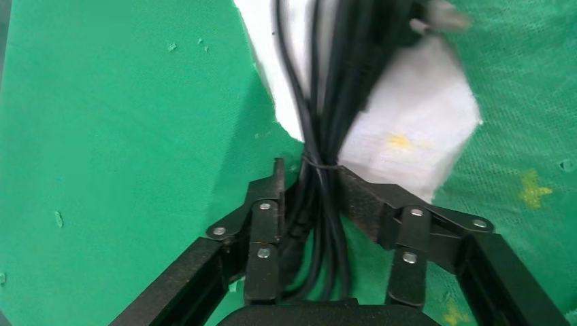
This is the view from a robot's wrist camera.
Input: Which one is deeper in the image, the point at column 562, row 22 or the point at column 320, row 274?
Output: The point at column 320, row 274.
Input: What's the camera depth reading for the point at column 537, row 47?
Output: 0.129 metres.
Input: How far away does the point at column 411, row 68 sit from the point where this was shot?
Output: 0.148 metres.
